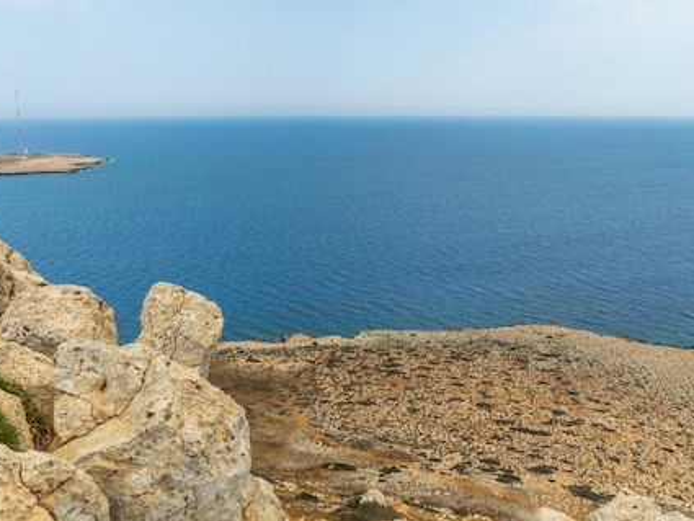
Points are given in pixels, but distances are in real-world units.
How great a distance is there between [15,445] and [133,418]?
2.16 m

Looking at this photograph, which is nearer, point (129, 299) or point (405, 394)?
point (405, 394)

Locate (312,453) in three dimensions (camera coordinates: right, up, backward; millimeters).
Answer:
(-1971, -11109, -36119)

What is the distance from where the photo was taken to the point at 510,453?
37951 millimetres

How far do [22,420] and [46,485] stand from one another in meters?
3.03

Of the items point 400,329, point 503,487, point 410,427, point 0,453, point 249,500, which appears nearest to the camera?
point 0,453

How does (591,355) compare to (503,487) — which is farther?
(591,355)

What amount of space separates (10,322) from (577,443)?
34743mm

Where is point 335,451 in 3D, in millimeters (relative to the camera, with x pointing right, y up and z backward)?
(-664, -11138, -36560)

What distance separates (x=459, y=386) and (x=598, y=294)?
36517mm

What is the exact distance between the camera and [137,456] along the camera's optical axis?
10.6m

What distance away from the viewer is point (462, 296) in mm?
76161

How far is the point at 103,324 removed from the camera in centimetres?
1719

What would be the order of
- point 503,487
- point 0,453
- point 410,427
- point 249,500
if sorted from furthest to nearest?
point 410,427 → point 503,487 → point 249,500 → point 0,453

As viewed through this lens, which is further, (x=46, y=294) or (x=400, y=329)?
(x=400, y=329)

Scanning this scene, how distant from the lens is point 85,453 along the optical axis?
10614 millimetres

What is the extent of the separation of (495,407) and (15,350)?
37027mm

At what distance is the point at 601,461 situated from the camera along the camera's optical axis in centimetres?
3745

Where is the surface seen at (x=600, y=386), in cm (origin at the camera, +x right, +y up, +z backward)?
(1986, -992, -5012)

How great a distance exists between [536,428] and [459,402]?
5837mm

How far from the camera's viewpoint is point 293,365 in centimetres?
5267

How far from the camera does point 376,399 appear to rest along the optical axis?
46126 millimetres

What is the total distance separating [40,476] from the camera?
9.40m
